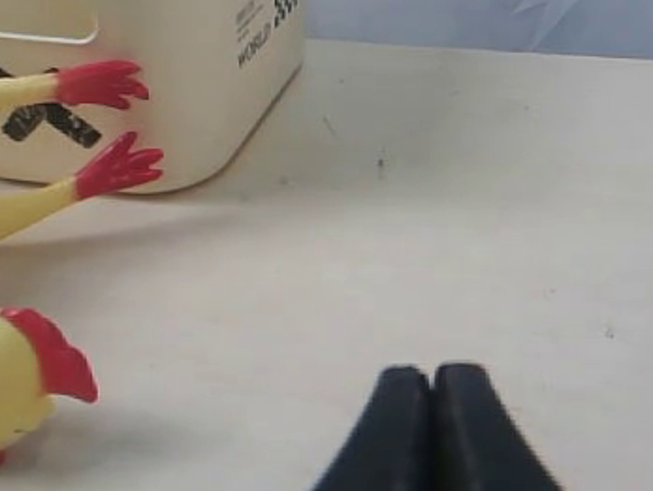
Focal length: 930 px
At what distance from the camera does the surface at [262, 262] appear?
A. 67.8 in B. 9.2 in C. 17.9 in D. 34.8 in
C. 17.9 in
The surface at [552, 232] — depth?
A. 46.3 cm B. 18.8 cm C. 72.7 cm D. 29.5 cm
A. 46.3 cm
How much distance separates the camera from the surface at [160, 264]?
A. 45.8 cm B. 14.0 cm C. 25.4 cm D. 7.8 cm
A. 45.8 cm
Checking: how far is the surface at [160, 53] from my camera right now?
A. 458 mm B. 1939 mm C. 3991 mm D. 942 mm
A. 458 mm
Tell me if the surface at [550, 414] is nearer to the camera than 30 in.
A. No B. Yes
B. Yes
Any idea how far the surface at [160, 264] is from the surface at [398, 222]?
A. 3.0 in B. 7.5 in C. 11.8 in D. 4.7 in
D. 4.7 in
